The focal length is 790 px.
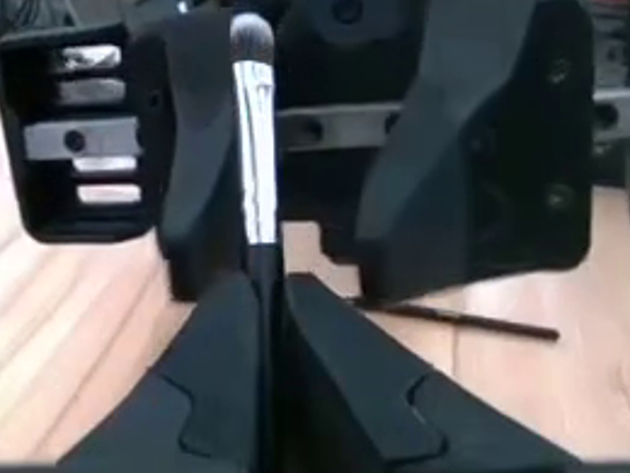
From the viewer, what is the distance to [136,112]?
0.178 metres

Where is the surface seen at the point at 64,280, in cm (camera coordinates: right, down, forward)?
(-13.8, 2.4, 42.1)

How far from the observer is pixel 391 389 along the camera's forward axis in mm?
74

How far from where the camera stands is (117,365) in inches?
14.39

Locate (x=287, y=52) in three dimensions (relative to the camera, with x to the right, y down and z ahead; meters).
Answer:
(-0.007, -0.042, 0.177)

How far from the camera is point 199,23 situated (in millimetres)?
169

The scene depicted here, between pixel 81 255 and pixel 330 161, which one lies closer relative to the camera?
pixel 330 161

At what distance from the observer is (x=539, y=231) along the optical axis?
6.28 inches

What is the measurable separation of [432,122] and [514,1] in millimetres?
31

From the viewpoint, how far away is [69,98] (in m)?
0.180

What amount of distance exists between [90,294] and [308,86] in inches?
10.67

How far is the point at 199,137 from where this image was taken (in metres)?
0.147

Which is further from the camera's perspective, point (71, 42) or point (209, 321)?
point (71, 42)

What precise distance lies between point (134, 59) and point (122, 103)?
12 mm

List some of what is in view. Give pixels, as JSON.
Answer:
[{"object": "brush", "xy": [255, 122]}]

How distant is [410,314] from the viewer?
432 mm

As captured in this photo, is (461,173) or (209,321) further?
(461,173)
